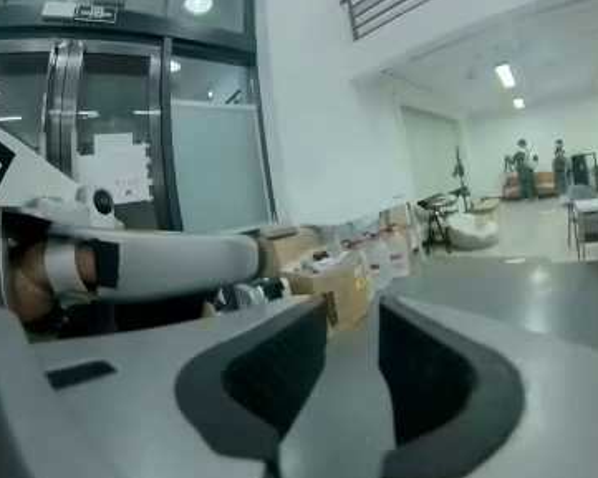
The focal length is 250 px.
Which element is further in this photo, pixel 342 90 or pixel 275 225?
pixel 342 90

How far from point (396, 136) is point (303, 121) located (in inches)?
73.72

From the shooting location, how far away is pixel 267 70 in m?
2.191

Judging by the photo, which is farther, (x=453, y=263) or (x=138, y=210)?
(x=453, y=263)

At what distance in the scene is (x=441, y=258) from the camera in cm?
294.7

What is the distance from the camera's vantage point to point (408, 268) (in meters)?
2.553

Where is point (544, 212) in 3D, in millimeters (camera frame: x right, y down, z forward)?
(5145, -241, 3721)

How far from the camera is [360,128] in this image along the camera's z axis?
296.9cm

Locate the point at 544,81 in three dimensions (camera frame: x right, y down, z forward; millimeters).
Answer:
(5000, -3006, 2808)

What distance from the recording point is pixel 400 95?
3.510 m

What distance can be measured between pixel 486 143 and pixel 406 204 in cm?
539.6

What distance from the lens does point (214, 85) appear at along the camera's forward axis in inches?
87.99

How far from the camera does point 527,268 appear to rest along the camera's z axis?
5.857ft

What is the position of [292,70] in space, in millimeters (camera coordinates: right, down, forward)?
(-147, -1780, 2283)

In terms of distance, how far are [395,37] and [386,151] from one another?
1.663 metres

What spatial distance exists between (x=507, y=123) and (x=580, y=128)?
2024mm

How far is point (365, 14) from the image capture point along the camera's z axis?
237.5cm

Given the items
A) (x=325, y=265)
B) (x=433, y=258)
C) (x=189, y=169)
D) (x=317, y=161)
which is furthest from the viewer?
(x=433, y=258)

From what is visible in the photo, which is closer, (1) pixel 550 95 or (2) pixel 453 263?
(2) pixel 453 263

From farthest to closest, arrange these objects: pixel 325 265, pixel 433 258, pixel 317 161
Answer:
pixel 433 258, pixel 317 161, pixel 325 265

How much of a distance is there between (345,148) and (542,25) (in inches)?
117.81

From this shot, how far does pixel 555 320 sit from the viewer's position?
1.069m

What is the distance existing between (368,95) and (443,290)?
9.054 ft
